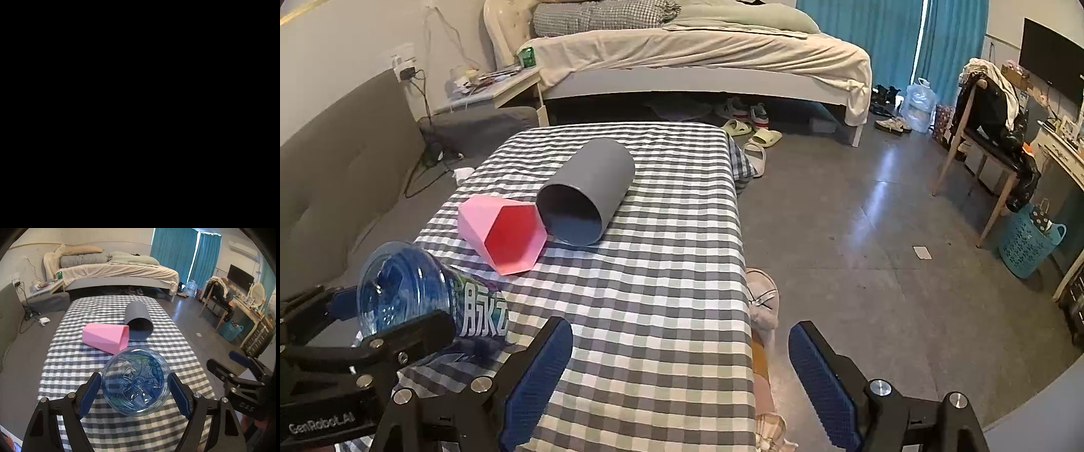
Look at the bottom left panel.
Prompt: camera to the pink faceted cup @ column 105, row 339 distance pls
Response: About 20.0 cm

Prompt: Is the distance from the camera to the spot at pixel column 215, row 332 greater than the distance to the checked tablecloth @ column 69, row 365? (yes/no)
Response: Yes

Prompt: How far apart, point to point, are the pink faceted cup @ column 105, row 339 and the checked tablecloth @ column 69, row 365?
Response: About 10.5 cm

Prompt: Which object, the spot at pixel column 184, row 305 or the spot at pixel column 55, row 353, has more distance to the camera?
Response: The spot at pixel column 184, row 305

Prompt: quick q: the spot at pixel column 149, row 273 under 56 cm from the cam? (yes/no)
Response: No

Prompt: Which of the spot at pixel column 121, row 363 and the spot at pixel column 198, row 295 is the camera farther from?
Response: The spot at pixel column 198, row 295

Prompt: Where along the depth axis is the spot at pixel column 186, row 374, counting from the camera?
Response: About 22.1 cm

